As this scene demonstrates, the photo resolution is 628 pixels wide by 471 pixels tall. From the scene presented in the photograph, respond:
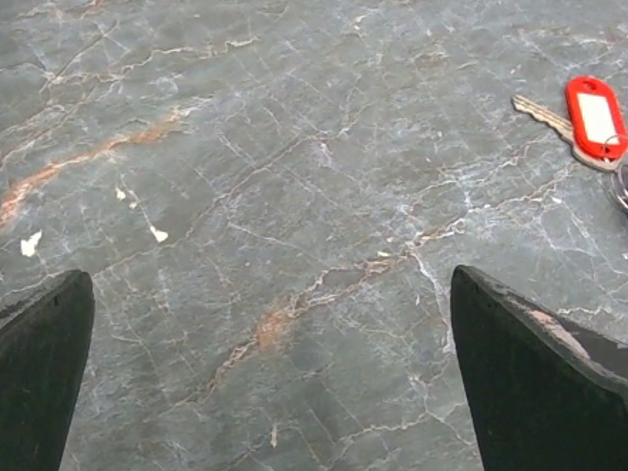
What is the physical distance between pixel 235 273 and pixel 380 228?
2.35 inches

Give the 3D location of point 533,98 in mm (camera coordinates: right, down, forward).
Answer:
(100, -63, 286)

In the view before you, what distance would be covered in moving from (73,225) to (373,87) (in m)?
0.144

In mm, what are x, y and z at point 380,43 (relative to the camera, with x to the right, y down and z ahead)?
(32, -93, 294)

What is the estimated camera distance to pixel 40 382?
0.113 m

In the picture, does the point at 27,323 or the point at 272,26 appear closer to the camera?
the point at 27,323

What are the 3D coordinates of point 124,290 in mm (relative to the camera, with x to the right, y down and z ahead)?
(-68, 20, 218)

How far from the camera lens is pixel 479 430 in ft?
0.440

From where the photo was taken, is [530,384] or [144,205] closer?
[530,384]

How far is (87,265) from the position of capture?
22.1 centimetres

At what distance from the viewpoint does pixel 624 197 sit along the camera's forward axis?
262 mm

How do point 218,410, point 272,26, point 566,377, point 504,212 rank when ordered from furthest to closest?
1. point 272,26
2. point 504,212
3. point 218,410
4. point 566,377

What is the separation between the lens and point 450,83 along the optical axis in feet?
0.937

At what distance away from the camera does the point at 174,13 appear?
0.953 ft

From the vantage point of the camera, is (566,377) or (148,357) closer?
(566,377)

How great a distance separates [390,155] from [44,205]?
141 mm

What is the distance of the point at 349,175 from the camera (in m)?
0.254

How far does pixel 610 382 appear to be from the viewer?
0.281 feet

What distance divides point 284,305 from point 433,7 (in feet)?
0.594

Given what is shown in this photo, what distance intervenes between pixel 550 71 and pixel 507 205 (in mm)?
85

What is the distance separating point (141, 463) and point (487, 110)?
0.665 feet

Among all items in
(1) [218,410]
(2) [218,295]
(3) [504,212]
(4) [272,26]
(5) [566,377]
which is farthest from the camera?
(4) [272,26]

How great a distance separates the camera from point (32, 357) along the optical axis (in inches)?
4.29
